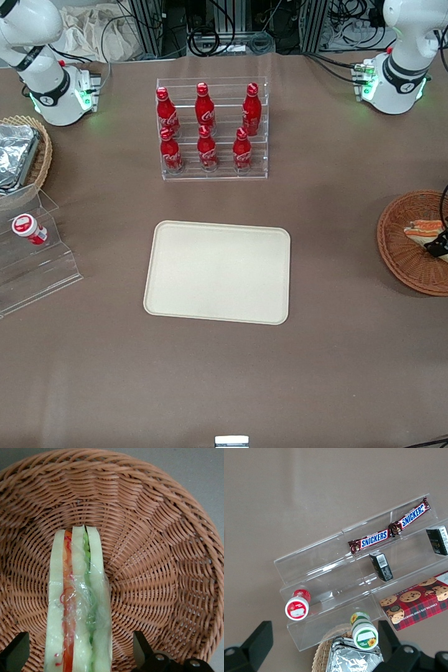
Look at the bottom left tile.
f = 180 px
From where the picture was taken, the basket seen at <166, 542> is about 8.0 inches away.
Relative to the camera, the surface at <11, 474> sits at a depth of 6.2 inches.
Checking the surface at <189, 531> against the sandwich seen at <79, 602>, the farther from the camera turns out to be the surface at <189, 531>.
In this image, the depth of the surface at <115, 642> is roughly 9.4 inches.
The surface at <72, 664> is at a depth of 4.9 inches.
